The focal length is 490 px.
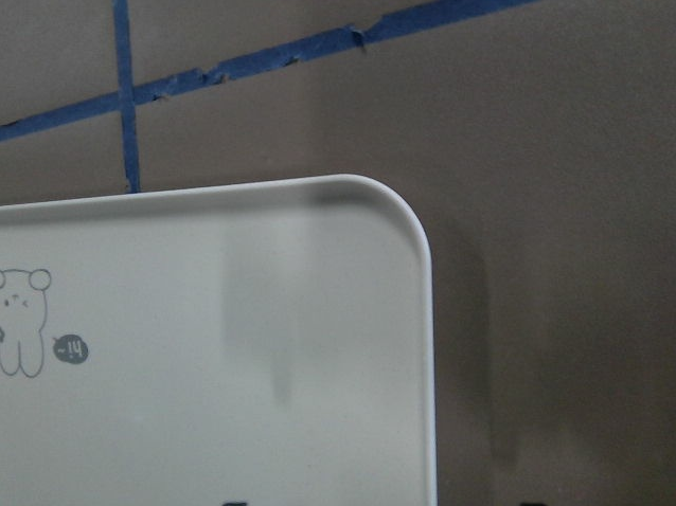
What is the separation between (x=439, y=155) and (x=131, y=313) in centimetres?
17.1

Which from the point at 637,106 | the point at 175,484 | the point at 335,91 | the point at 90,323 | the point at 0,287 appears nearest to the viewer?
the point at 637,106

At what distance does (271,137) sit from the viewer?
215 millimetres

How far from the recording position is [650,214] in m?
0.16

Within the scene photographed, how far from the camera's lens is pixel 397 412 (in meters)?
0.19

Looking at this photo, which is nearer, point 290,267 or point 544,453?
point 544,453

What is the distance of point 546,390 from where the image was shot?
0.558 feet

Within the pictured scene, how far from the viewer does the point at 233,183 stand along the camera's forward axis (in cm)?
22.4

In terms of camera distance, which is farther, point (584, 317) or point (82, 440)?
point (82, 440)

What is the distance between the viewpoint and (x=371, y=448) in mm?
196

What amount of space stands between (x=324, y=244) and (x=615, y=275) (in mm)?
106

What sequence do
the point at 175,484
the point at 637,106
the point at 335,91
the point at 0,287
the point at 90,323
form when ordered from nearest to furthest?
the point at 637,106, the point at 335,91, the point at 175,484, the point at 90,323, the point at 0,287

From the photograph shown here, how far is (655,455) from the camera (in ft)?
0.51

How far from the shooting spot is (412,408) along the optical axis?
188mm

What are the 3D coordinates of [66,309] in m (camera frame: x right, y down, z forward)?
(-0.150, 0.031, 0.270)

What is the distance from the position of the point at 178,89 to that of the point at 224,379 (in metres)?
0.14

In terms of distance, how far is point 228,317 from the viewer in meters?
0.22

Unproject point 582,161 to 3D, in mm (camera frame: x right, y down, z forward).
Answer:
(82, -31, 164)

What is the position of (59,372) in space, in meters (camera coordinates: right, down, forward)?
(-0.155, 0.066, 0.273)

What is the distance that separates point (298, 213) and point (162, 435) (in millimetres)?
132

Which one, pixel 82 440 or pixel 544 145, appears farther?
pixel 82 440

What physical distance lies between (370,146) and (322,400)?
106mm

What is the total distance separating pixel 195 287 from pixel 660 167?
191 mm
